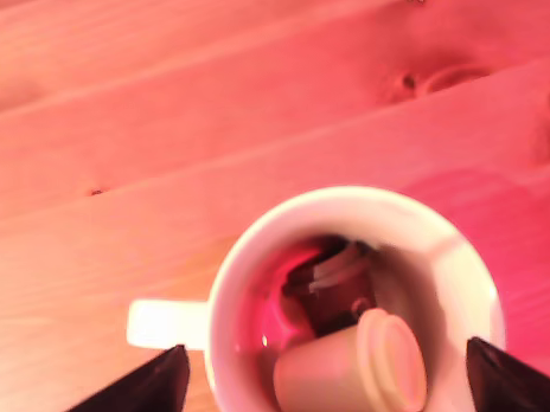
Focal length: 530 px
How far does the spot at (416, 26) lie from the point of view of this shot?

24.8 cm.

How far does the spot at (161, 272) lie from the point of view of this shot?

22.8 cm.

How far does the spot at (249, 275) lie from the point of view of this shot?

17.1 cm.

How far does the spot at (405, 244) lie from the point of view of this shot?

17.4 cm.

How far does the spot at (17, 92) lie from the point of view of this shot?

24.6 cm.

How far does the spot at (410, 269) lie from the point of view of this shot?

18.4 cm.

